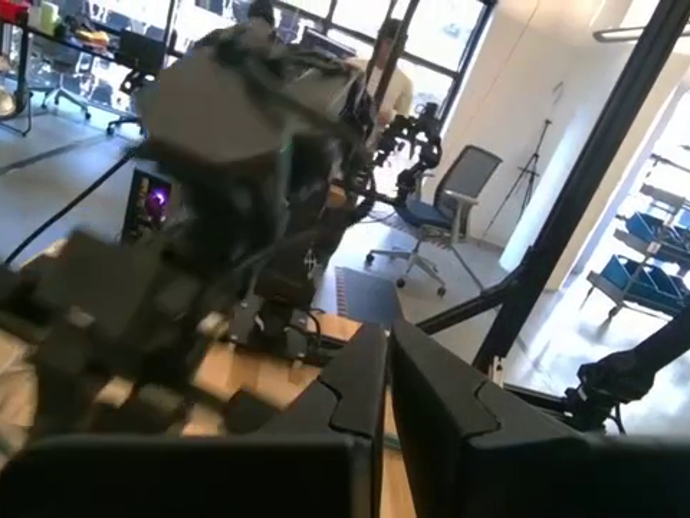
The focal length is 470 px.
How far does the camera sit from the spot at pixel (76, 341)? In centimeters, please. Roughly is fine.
~20 cm
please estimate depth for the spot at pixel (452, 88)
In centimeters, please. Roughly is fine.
~414 cm
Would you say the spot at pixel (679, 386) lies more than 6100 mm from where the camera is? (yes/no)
no
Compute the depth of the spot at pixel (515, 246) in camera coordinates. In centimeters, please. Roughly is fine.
~444 cm
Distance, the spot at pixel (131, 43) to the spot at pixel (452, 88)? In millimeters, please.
~2648 mm
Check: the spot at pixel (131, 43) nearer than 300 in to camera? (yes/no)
yes
